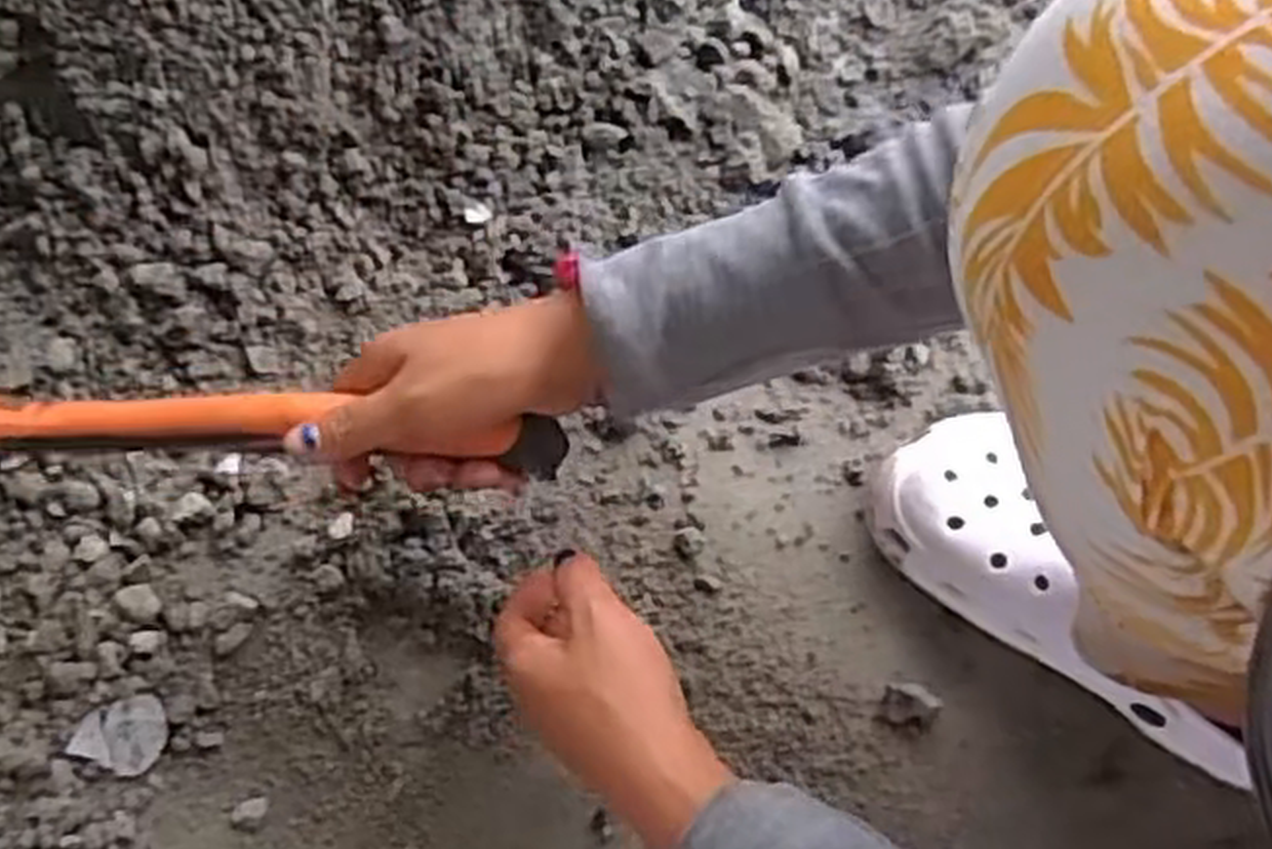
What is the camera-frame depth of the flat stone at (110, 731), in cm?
54.4
